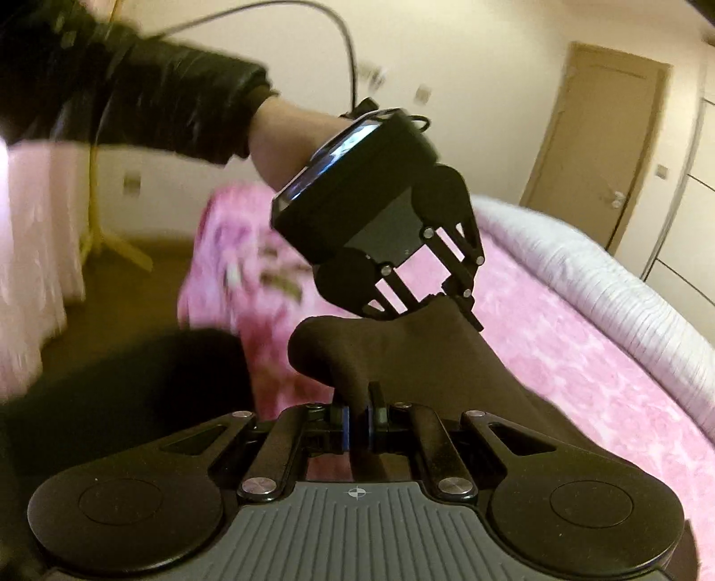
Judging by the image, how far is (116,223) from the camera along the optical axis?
129.1 centimetres

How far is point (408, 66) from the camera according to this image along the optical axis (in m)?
1.291

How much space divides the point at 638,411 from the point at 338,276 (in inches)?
18.86

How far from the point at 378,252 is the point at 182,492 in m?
0.225

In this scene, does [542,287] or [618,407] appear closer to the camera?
[618,407]

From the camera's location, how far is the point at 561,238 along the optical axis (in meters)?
0.786

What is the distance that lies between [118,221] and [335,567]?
5.904 feet

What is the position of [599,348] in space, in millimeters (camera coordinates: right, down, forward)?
(445, 72, 503)

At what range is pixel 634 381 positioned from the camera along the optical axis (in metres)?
0.432

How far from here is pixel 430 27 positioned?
1180 mm

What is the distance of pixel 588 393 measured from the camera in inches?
14.35

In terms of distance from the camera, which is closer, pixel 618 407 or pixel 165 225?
pixel 618 407

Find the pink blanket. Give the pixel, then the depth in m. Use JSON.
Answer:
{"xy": [559, 358], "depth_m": 0.426}

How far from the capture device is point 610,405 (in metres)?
0.351

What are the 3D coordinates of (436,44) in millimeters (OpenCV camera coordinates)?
(380, -1337, 1246)

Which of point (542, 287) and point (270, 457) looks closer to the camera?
point (270, 457)

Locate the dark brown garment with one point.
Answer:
(402, 349)

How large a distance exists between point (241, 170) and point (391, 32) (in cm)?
99.1

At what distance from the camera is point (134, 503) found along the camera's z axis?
0.042 m
